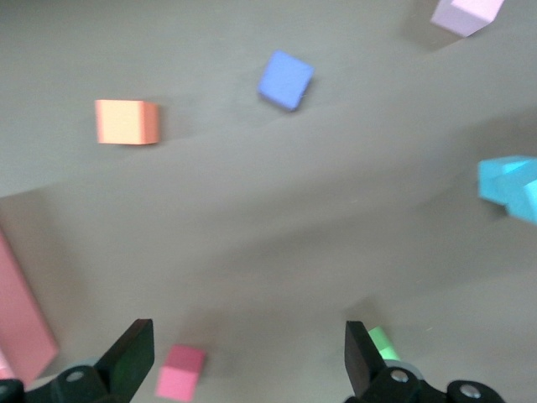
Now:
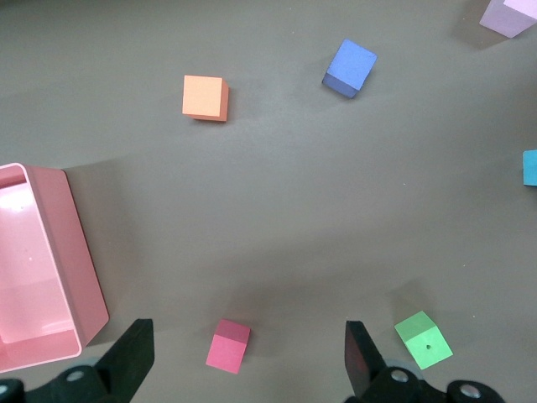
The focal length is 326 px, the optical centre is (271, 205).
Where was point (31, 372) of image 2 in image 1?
out of view
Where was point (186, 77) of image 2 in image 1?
[101, 102]
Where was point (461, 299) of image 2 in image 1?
[416, 313]
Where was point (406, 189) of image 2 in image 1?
[356, 206]
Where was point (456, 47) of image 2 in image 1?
[405, 49]
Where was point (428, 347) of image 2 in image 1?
hidden
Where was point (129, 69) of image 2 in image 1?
[43, 88]
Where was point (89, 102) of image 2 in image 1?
[2, 126]
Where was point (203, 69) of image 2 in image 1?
[126, 85]
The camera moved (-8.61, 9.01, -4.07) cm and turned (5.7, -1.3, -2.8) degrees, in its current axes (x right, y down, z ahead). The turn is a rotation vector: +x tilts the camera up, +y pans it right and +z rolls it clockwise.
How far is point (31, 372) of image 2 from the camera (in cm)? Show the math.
In image 1: out of view, so can't triangulate
Depth by eye ≈ 64.6 cm
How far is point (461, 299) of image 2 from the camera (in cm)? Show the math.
In image 1: (416, 313)
Lens distortion: small
Without the rotation = (416, 313) rotated by (-5.7, 1.3, 2.8) degrees = (425, 359)
Disparity in y = 359 - 299 = 60 px
Pixels from centre = 359 - 205 = 154 px
Depth = (focal length * move down - pixels from centre * move ahead) / disparity = (326 * 9.01 - 154 * (-4.07)) / 60 = (2937.26 - (-626.78)) / 60 = 3564.04 / 60 = 59.4 cm
